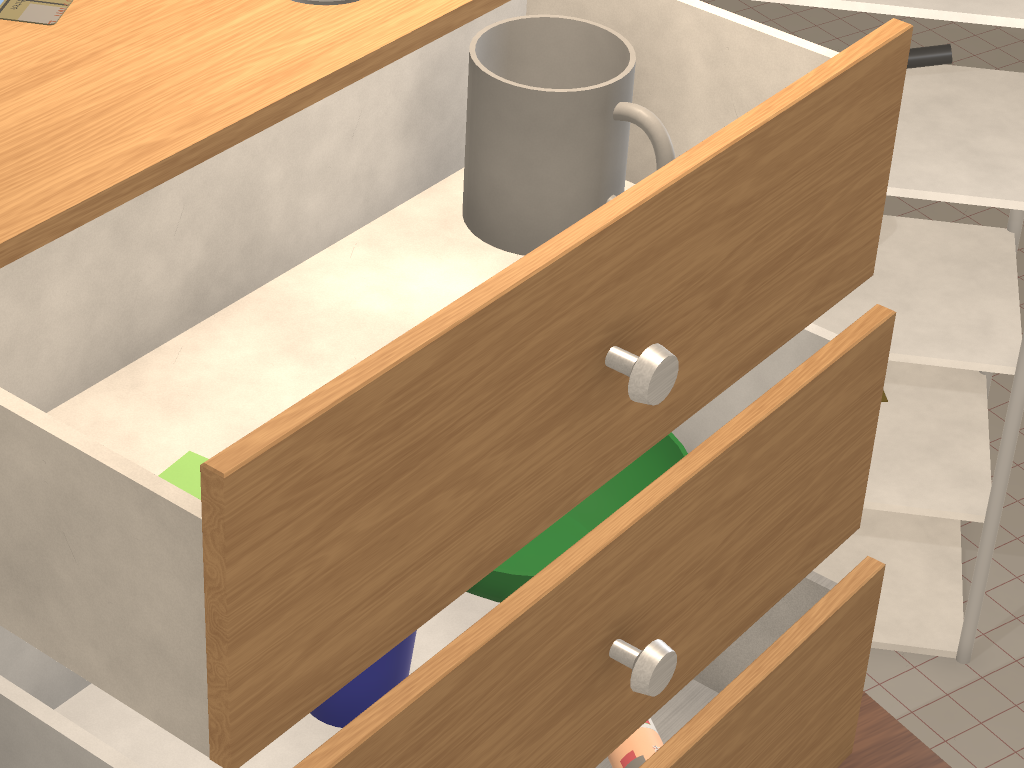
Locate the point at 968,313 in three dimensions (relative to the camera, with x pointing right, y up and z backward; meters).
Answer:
(0.511, 0.079, -2.669)

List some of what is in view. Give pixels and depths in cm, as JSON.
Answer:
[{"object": "mug", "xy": [548, 133], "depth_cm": 122.0}]

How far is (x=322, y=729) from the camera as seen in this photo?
1195 mm

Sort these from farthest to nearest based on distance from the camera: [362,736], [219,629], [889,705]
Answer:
[889,705] > [362,736] > [219,629]

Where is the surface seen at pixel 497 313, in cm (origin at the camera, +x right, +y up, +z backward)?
(-0.6, 2.9, -96.5)

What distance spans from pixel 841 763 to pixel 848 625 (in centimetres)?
12.6

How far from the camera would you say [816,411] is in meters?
1.233

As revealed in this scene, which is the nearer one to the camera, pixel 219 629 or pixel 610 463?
pixel 219 629

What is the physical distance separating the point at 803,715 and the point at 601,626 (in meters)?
0.258

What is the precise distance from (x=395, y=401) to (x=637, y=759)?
50.8 cm

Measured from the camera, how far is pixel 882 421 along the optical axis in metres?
2.844

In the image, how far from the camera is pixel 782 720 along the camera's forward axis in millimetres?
1316

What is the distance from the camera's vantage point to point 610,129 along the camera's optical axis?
1.233 metres

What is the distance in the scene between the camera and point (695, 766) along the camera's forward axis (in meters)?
1.237

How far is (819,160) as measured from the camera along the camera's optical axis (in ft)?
3.791

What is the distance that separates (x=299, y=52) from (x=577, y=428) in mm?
217

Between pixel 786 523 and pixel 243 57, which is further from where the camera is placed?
pixel 786 523

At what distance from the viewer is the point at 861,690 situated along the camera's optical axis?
1404mm
